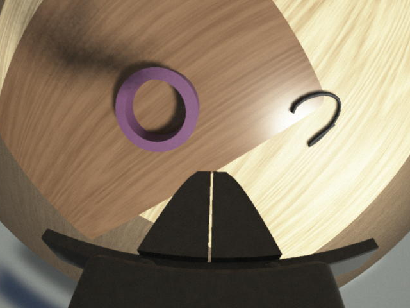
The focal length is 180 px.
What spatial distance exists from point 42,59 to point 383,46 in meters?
0.559

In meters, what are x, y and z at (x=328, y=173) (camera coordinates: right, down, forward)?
(0.213, 0.034, 0.259)

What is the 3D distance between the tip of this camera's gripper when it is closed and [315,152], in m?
0.221

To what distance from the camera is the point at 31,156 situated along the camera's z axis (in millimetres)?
271

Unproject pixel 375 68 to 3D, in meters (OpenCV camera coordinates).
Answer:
(0.266, -0.136, 0.171)

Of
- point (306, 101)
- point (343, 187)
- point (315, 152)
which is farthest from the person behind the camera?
point (343, 187)

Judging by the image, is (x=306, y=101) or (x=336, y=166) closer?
(x=306, y=101)

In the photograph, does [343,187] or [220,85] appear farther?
[343,187]

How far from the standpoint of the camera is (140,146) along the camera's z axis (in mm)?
223

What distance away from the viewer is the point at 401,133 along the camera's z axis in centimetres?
21.2

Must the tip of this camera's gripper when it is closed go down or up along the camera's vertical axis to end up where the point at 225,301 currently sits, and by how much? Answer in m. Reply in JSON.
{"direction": "down", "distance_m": 0.018}

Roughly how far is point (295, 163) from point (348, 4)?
0.265m

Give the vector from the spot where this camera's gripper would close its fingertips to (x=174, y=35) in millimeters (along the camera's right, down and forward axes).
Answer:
(-42, -154, 84)

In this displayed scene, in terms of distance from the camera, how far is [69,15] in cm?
15.7

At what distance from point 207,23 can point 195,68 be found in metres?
0.058

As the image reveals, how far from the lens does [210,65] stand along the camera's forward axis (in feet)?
0.647

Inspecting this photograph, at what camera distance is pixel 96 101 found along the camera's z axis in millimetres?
219

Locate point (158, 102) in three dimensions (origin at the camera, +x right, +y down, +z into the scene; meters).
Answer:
(-0.060, -0.065, 0.220)

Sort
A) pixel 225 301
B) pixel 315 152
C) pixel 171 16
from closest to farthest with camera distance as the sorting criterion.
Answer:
pixel 225 301 → pixel 171 16 → pixel 315 152

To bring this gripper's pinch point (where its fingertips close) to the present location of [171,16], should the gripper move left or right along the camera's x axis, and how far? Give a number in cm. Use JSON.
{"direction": "left", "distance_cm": 4.4}

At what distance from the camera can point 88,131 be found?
9.48 inches

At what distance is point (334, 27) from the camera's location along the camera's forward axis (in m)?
0.157

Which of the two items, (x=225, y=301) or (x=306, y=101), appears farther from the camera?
(x=306, y=101)

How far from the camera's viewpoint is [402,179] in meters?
1.066

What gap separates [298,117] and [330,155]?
3.73 inches

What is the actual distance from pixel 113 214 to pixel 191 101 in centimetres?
27.9

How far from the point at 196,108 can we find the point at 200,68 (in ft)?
0.169
